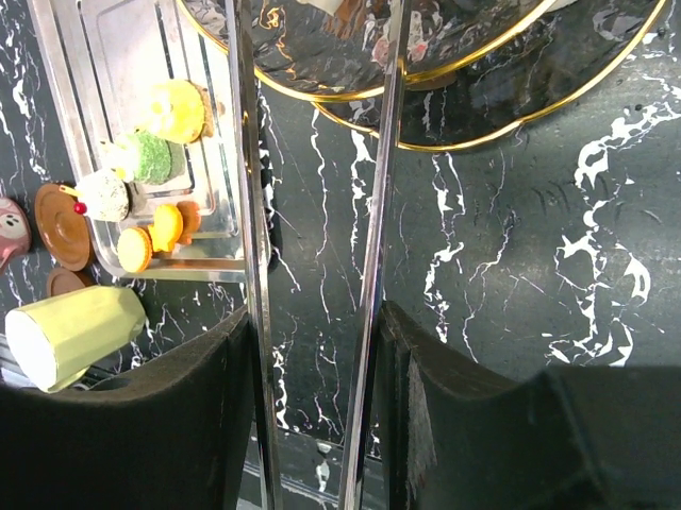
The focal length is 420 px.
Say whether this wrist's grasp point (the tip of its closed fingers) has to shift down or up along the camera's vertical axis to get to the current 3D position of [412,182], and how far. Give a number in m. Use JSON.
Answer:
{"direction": "up", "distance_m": 0.072}

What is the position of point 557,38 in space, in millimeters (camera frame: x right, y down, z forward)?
(123, -125, 235)

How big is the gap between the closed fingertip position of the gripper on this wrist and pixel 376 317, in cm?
2.7

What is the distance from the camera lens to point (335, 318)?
36.3 centimetres

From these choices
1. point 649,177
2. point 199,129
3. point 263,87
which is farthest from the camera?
point 199,129

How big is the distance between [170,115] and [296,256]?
0.519 feet

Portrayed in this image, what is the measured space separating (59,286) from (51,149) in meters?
0.180

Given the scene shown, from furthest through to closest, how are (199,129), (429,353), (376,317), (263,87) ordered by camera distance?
1. (199,129)
2. (263,87)
3. (376,317)
4. (429,353)

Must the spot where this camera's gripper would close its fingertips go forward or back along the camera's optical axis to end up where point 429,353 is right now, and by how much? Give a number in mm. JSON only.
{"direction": "back", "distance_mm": 58}

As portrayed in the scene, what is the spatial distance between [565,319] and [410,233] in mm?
119

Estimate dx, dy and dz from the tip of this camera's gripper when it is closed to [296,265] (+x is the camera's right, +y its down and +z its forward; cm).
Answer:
(-3.1, -1.1, 21.8)

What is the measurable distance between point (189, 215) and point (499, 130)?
293 millimetres

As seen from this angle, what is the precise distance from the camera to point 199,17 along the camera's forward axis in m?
0.183

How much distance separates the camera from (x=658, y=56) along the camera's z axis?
218 millimetres

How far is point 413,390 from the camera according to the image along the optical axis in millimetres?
78

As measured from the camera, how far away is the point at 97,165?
1.507 feet

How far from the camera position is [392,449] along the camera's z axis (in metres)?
0.103

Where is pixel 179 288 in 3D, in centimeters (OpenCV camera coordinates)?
(-17.5, 3.2, 45.0)

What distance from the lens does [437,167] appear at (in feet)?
0.943

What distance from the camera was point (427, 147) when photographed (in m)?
0.286

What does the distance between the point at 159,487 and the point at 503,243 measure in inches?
10.27

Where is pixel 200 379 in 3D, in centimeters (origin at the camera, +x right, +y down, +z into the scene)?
(-2.6, 2.3, 7.8)

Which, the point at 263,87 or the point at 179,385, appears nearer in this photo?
the point at 179,385

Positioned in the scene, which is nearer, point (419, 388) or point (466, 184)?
point (419, 388)

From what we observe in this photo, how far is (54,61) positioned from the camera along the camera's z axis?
439mm

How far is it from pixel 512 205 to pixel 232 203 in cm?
23.9
